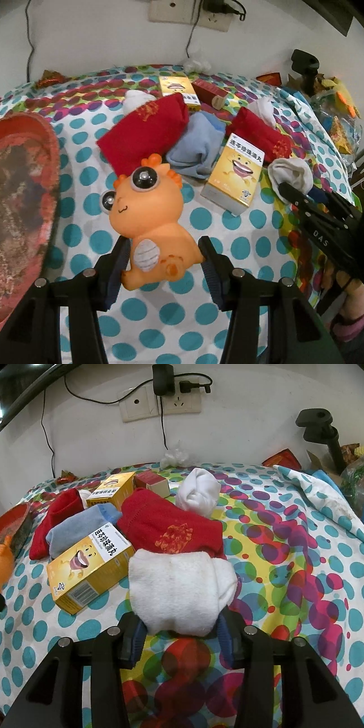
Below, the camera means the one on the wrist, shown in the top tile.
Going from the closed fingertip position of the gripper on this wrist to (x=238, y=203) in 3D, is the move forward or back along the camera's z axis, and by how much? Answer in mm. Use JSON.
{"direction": "forward", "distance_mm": 39}

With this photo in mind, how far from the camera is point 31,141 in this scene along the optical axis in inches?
7.20

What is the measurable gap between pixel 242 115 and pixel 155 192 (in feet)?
0.586

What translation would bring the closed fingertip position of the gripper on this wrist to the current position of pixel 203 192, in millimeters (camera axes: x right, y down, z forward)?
(37, -32, 57)

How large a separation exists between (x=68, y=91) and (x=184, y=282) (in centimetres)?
36.7

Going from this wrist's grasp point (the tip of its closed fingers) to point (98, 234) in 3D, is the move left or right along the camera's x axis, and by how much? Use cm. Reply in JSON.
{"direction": "left", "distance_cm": 6.8}

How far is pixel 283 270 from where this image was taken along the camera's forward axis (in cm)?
16.4

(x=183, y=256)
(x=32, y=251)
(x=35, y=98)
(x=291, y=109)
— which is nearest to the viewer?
(x=183, y=256)

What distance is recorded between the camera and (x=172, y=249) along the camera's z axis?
8.2cm

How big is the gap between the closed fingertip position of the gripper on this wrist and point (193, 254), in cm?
4.5

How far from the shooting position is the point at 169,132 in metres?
0.167

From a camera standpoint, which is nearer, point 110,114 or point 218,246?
point 218,246

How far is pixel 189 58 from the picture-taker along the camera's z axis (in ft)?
1.028

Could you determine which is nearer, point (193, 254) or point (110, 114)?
point (193, 254)

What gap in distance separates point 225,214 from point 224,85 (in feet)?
0.954

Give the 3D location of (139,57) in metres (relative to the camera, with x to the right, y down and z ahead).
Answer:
(-0.084, -0.278, 0.299)

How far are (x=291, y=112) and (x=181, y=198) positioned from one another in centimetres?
38.7

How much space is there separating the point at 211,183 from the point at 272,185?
0.335 ft

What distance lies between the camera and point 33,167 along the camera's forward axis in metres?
0.165

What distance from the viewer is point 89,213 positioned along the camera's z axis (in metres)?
0.158

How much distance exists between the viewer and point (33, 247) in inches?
4.84

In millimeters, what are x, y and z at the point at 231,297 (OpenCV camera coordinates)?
(23, 50, 61)

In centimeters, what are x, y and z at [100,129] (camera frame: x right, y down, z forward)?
(-11.1, -7.6, 21.2)

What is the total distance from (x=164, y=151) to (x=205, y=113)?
0.284 feet

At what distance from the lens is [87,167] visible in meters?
0.182

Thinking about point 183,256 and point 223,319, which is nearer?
point 183,256

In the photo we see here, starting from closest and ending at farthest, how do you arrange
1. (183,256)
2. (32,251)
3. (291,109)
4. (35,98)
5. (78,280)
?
(78,280) < (183,256) < (32,251) < (35,98) < (291,109)
